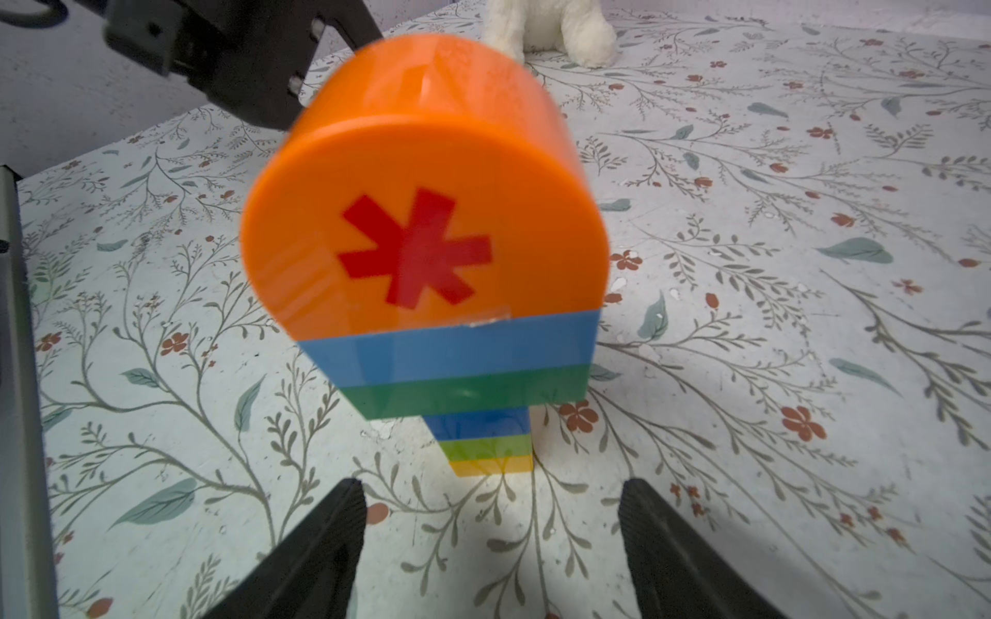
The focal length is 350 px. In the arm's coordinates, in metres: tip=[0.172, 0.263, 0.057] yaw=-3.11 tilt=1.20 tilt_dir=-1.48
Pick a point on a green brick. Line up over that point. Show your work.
Green brick: pixel (555, 385)
Spot straight below the gripper: (511, 537)
Offset right in the image ≈ 0.019 m
Offset up in the image ≈ 0.017 m
Image right, in the arm's axes = (cos(yaw), sin(yaw)) = (cos(-3.11), sin(-3.11)) = (-1.000, -0.032)
Image up, in the arm's axes = (-sin(yaw), cos(yaw)) = (0.032, -1.000)
Move = offset right × image right + offset up × image up = 0.019 × (-1.000, -0.032) + 0.017 × (0.032, -1.000) = (-0.018, -0.018) m
Goal = tip + move = (0.172, 0.263) + (-0.018, -0.018) = (0.154, 0.245) m
Length of the move = √((-0.018)² + (-0.018)²) = 0.025 m
Lined up already (within 0.02 m)? 0.025 ≥ 0.02, so no
